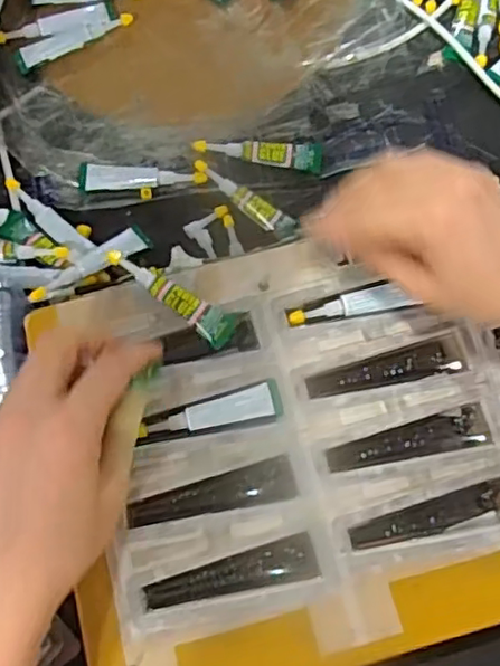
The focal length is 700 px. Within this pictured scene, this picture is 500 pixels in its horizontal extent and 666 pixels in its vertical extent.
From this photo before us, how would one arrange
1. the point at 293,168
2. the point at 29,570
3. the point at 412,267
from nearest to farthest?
the point at 29,570 → the point at 412,267 → the point at 293,168

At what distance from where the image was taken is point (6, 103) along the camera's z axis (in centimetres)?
45.8

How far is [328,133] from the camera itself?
0.47m

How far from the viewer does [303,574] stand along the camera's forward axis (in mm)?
376

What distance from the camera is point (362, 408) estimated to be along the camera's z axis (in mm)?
391

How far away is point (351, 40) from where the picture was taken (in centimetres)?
47.8

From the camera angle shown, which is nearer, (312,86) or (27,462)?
(27,462)

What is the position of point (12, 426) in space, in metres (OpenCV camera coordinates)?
(-0.101, 0.040, 0.303)

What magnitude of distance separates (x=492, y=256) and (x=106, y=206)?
9.50 inches

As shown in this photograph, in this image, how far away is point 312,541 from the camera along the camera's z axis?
0.38 meters

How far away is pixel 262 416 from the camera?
0.39m

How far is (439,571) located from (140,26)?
38.7cm

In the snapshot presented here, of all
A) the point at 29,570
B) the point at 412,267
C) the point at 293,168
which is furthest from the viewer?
the point at 293,168

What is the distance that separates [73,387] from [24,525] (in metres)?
0.06

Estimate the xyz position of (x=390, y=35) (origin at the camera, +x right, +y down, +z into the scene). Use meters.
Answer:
(0.099, -0.209, 0.479)

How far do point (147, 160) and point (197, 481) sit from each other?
210 mm

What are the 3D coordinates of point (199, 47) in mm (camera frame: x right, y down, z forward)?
(-34, -196, 468)

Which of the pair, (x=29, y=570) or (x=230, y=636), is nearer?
(x=29, y=570)

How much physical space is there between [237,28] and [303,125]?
83 mm

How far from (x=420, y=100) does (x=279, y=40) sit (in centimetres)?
10.6

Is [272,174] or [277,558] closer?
[277,558]

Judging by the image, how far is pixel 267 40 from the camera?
1.551 ft

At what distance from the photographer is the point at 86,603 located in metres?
0.36
